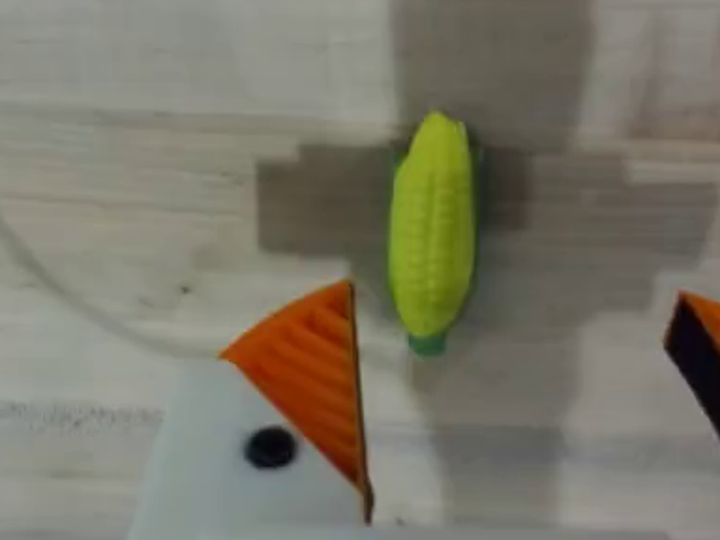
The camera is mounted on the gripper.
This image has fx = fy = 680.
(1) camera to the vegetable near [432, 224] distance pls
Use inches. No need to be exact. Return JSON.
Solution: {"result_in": 10}
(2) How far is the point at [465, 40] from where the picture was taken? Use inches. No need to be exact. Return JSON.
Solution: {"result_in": 10}
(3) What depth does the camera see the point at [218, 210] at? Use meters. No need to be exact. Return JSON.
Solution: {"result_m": 0.28}
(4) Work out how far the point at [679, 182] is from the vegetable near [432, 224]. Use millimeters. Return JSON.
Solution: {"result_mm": 105}
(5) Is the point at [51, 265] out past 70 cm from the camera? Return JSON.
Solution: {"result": false}
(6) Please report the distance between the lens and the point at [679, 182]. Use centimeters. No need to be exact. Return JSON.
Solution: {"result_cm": 27}
